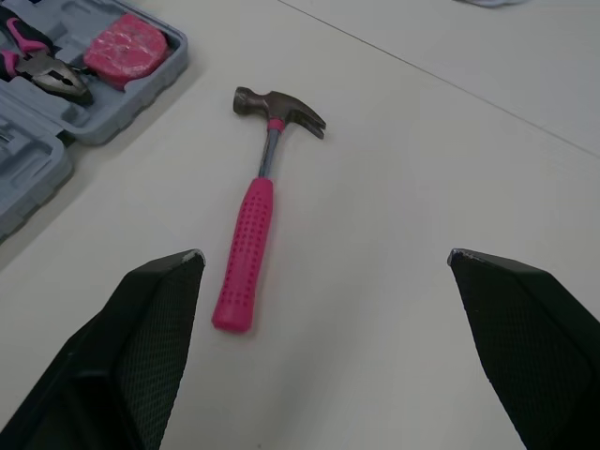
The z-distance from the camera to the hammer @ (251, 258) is 22.6 centimeters.
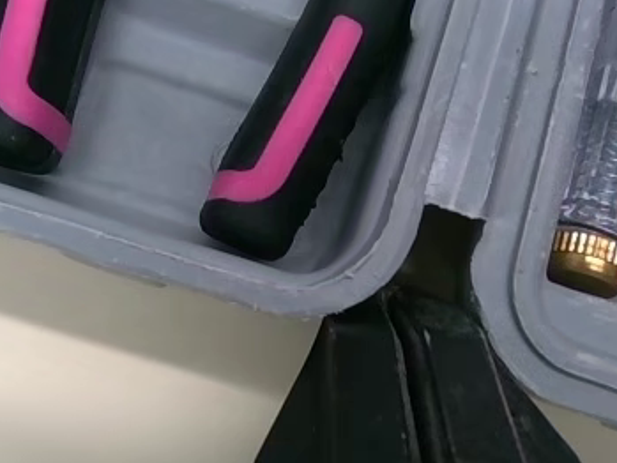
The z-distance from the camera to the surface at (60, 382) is 10.1 centimeters.
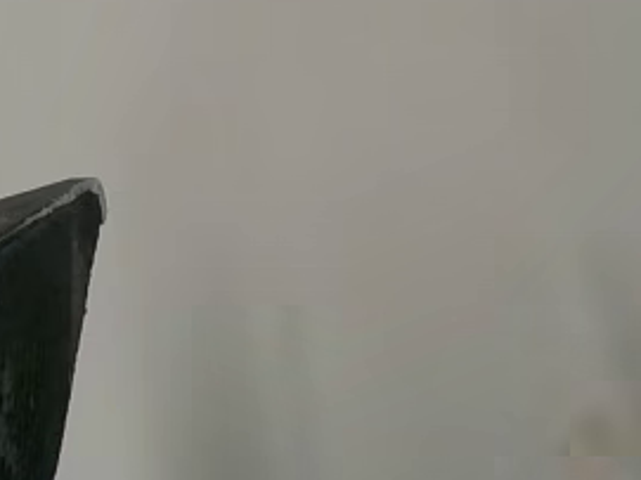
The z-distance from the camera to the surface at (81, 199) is 9.5 centimeters.
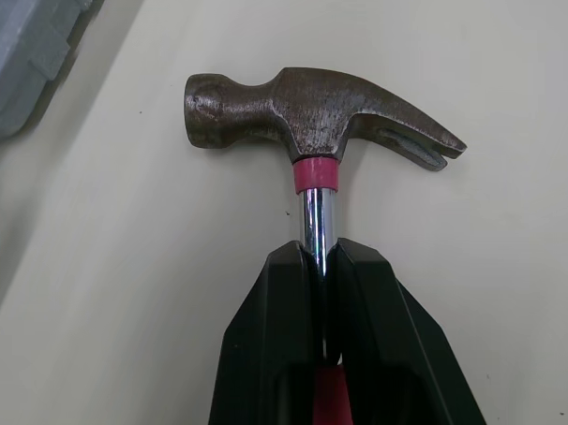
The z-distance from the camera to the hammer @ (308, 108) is 9.8 centimeters.
